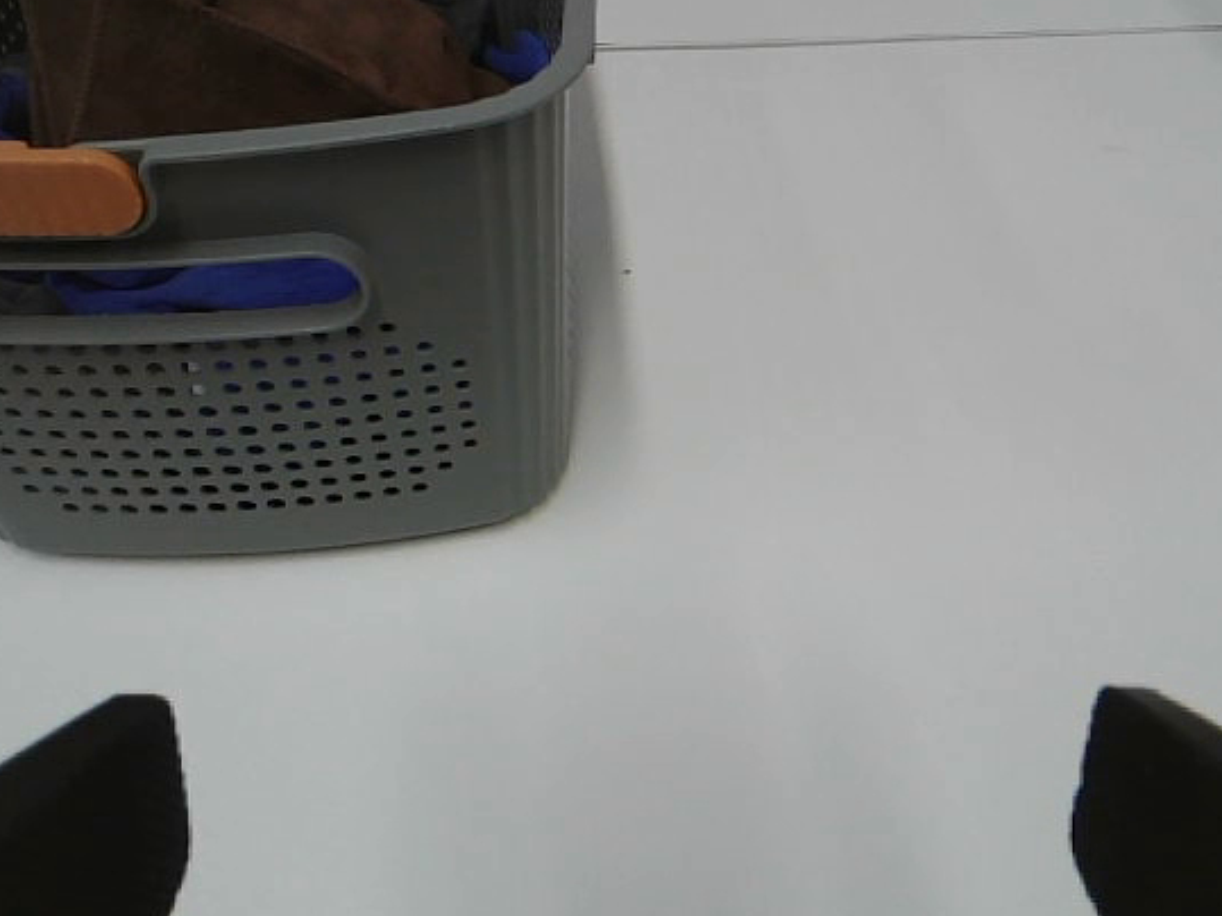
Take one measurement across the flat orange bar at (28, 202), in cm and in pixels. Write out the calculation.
True size ~ 2.5 cm
Edges: (27, 237), (30, 146)
Size in the image = sqrt((30 - 27)**2 + (237 - 146)**2) = 91 px
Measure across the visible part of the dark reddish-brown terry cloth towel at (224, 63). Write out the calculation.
True size ~ 19.0 cm
Edges: (30, 63), (474, 63)
Size in the image = 474 - 30 = 444 px
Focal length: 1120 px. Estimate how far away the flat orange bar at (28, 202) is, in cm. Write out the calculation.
Depth = focal length * true size / size in the image = 1120 * 2.5 / 91 = 30.8 cm
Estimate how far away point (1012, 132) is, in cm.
63.4
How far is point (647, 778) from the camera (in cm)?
38.2
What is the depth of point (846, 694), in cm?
40.3
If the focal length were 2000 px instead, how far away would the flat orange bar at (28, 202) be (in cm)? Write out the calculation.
Depth = focal length * true size / size in the image = 2000 * 2.5 / 91 = 54.9 cm
